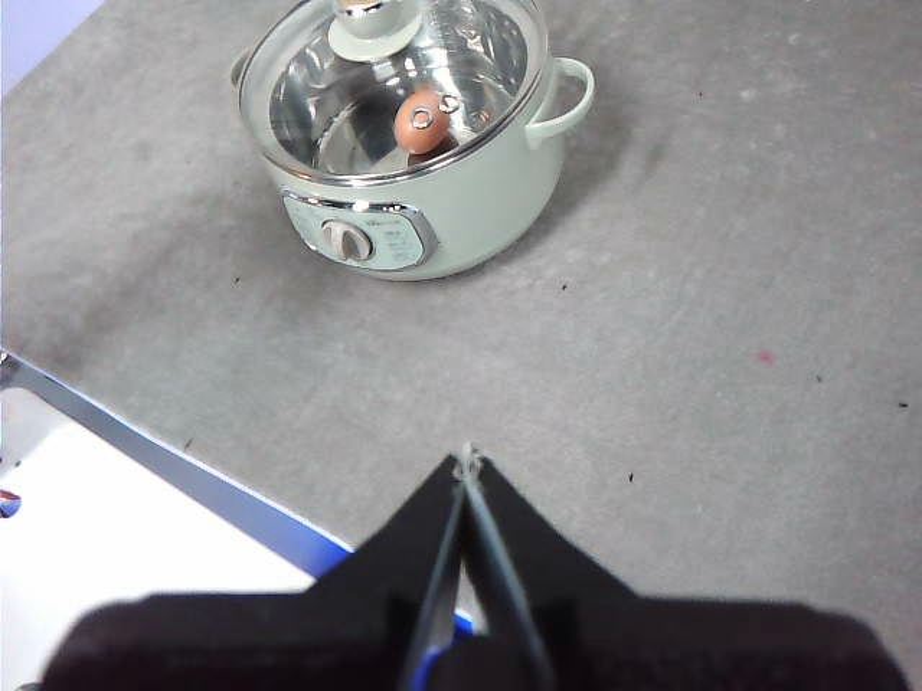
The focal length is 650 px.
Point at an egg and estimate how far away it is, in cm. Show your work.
Pixel: (421, 123)
Opposite edges: (408, 150), (437, 92)
Size in the image = √((437 − 408)² + (150 − 92)²) = 65 px
Actual size ≈ 5.4 cm
Depth = focal length × actual size / size in the image = 650 × 5.4 / 65 = 54.0 cm
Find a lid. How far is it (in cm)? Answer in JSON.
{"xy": [366, 92], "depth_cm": 56.1}
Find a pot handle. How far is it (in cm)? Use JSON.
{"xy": [542, 130], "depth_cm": 45.1}
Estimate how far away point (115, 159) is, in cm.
70.2
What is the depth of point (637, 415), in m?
0.463
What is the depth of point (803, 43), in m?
0.596
